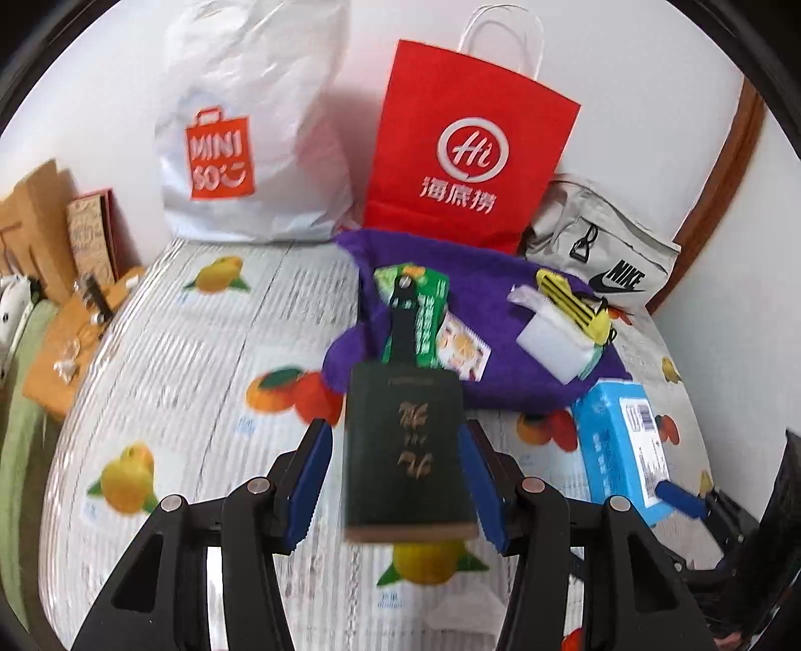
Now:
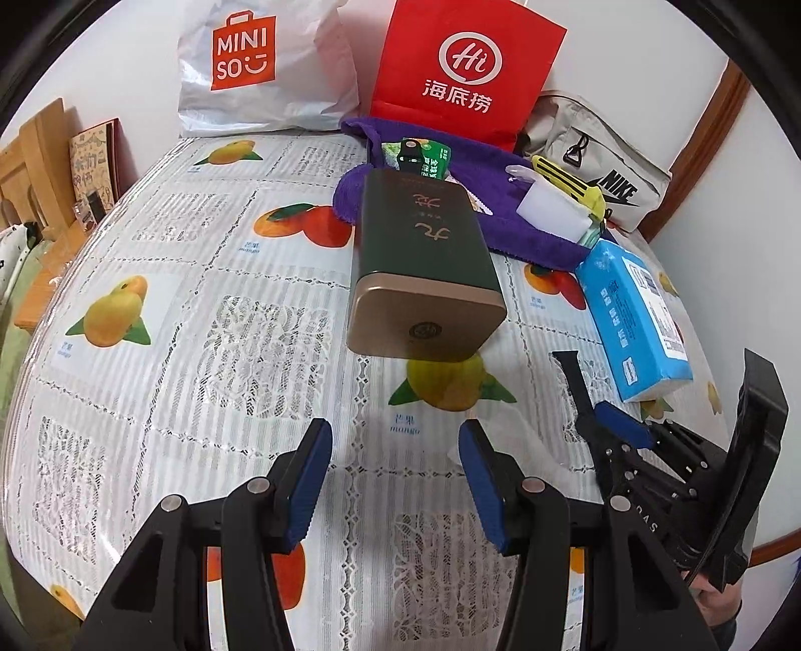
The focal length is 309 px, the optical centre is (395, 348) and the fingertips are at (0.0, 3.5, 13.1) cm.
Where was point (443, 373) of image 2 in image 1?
[424, 554]
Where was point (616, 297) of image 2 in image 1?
[606, 446]
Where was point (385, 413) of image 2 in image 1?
[374, 593]
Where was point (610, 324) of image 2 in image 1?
[597, 470]
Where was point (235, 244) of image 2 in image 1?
[229, 419]
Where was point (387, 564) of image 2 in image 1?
out of view
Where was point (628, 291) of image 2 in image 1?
[619, 441]
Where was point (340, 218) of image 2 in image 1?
[330, 389]
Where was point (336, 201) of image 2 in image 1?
[325, 370]
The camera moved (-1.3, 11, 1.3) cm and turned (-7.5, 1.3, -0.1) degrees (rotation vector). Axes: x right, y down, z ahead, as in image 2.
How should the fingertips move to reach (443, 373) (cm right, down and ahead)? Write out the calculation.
Match in image 1: (424, 554)
Lens distortion: too large to triangulate
Estimated depth: about 19.6 cm
Right of the camera = (x - centre x) * depth / focal length = (443 - 395) * 19.6 / 309 = 3.0 cm
Down from the camera = (y - centre y) * depth / focal length = (373 - 348) * 19.6 / 309 = 1.6 cm
Offset = (right, down, depth) - fingertips = (3.0, 1.6, 19.6) - (0.0, 3.5, 13.1) = (3.0, -1.9, 6.5) cm
Would the fingertips close on that exact spot? no
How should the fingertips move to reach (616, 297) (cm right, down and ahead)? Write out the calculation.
Match in image 1: (606, 446)
Lens distortion: too large to triangulate
Estimated depth: about 23.4 cm
Right of the camera: about 20.9 cm
Down from the camera: about -4.8 cm
Offset = (right, down, depth) - fingertips = (20.9, -4.8, 23.4) - (0.0, 3.5, 13.1) = (20.9, -8.3, 10.3) cm
Would the fingertips close on that exact spot? no
